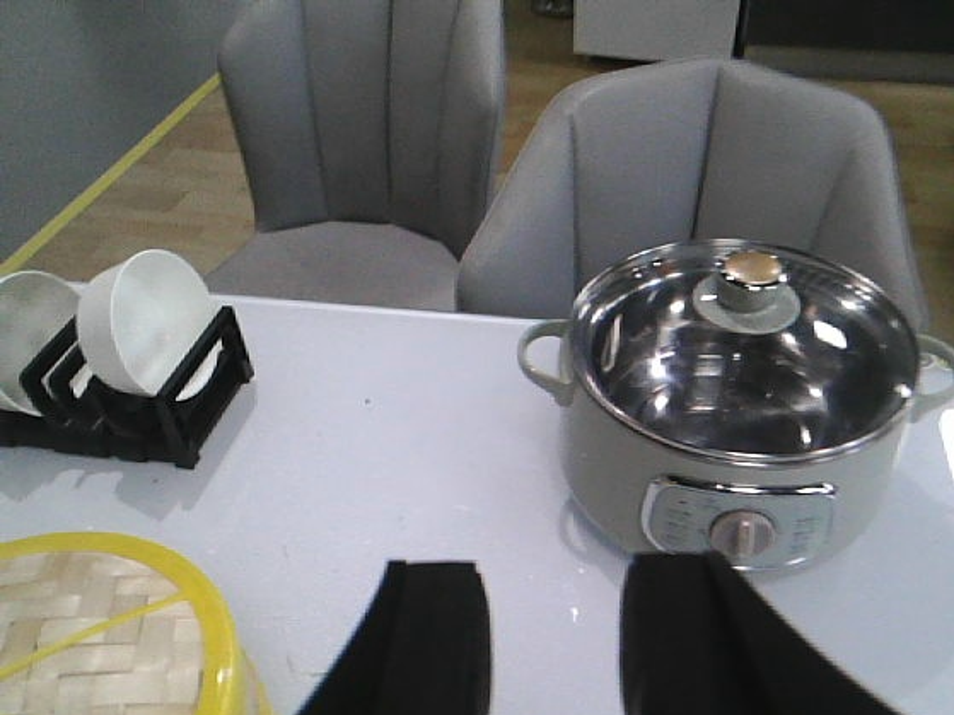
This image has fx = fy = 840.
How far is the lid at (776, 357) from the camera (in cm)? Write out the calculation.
Actual size: about 22.8 cm
Edge pixels: (573, 322), (914, 382)
Apparent size = sqrt((914 - 573)^2 + (382 - 322)^2) = 346 px
Distance = focal length * actual size / apparent size = 840 * 22.8 / 346 = 55.4 cm
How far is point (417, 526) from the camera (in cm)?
64.2
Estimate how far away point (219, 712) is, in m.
0.39
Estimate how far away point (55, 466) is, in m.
0.69
